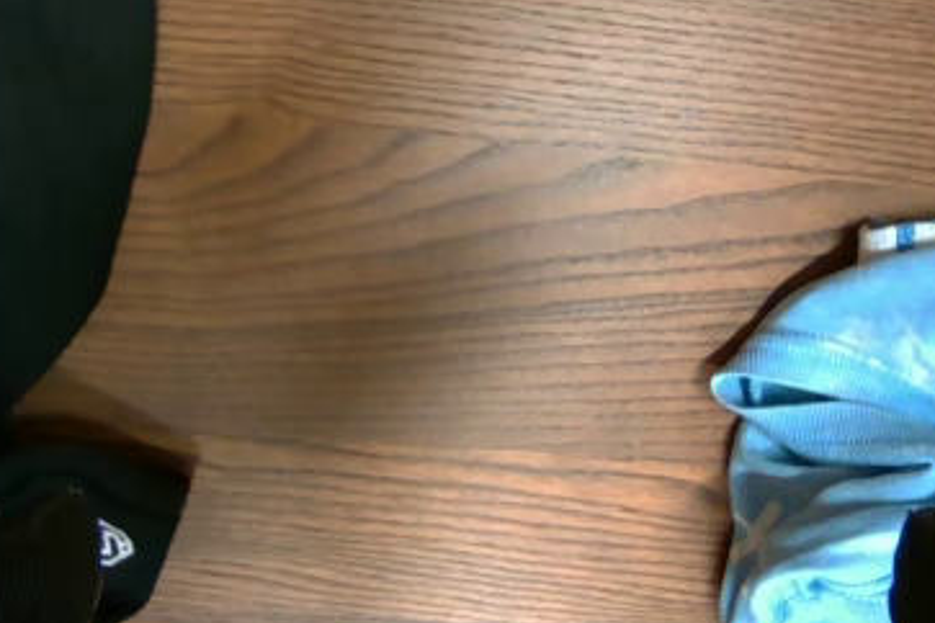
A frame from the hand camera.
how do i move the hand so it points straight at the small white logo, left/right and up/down Left: 13.9 cm; down: 16.4 cm
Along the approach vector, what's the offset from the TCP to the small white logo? 15.6 cm
